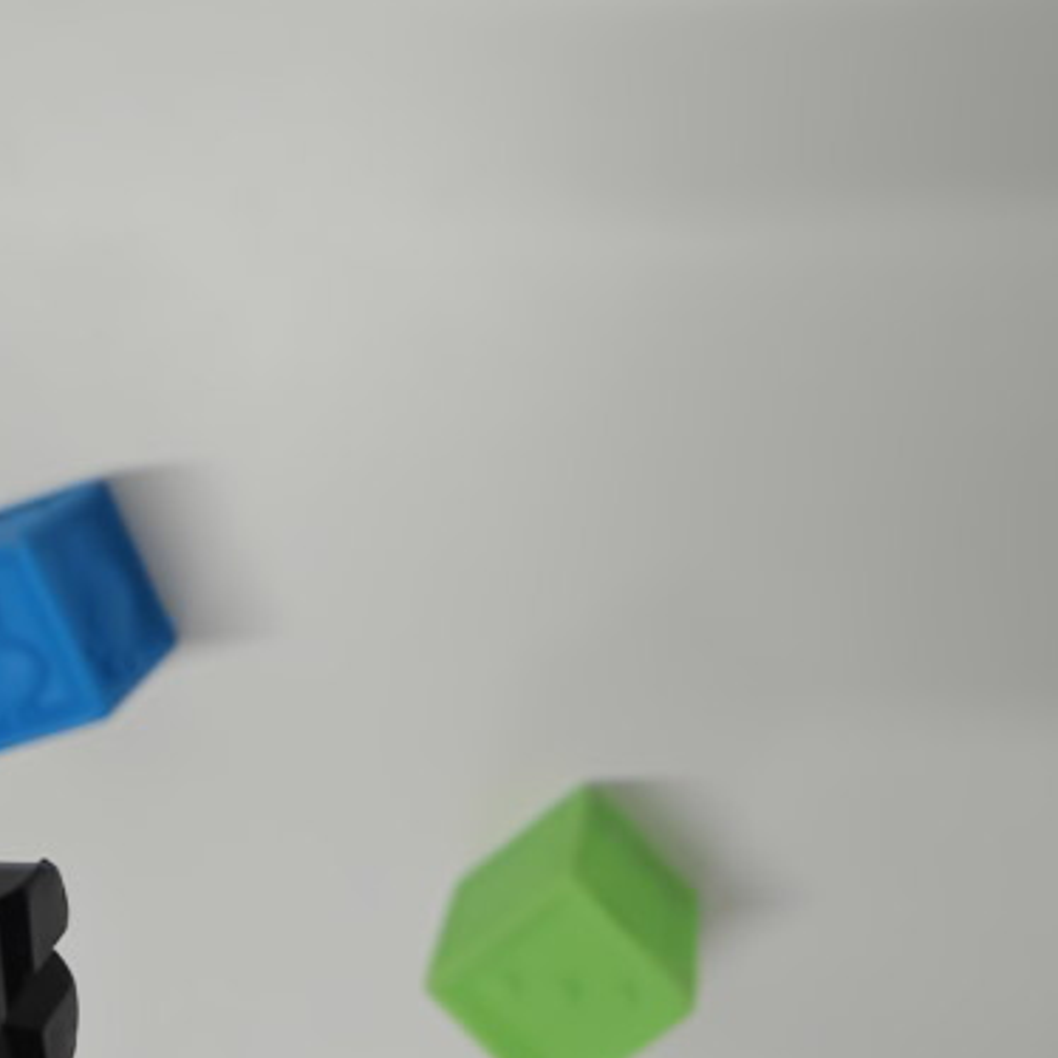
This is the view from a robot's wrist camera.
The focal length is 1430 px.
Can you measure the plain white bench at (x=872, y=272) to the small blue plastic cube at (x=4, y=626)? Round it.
~24 centimeters
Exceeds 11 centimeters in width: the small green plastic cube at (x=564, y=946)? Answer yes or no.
No
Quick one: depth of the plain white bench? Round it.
Depth: 39 centimeters.
